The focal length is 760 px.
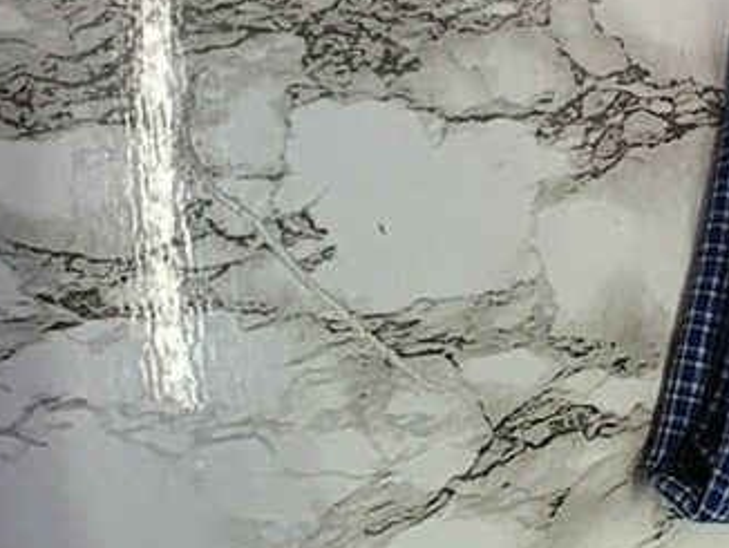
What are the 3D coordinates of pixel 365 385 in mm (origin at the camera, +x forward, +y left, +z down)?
(147, 0, 22)

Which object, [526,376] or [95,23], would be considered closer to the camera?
[95,23]

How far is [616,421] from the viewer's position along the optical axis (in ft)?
0.566

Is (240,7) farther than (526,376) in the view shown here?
No

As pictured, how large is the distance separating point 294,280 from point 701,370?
104mm

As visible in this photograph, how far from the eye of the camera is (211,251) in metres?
0.135

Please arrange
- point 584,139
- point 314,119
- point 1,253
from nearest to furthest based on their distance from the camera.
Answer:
point 1,253 < point 314,119 < point 584,139

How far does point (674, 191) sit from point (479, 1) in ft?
0.229

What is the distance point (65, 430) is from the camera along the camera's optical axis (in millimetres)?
125

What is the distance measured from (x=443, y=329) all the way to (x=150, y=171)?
6.6cm

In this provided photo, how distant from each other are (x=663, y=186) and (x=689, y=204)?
0.035ft

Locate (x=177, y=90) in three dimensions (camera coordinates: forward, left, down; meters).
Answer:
(0.132, 0.034, -0.033)

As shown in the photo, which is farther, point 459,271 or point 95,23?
point 459,271

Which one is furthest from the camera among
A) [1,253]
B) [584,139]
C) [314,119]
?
[584,139]

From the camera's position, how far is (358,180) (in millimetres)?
146

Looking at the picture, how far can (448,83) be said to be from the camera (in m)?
0.153

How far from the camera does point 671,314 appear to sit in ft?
0.586

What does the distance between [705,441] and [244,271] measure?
0.386 ft

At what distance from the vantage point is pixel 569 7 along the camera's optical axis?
164 mm

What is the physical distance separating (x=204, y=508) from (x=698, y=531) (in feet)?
0.443

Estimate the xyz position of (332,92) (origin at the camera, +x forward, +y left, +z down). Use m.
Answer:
(0.143, 0.007, -0.035)

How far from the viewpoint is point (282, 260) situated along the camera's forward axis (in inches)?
5.53

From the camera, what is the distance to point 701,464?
171 mm
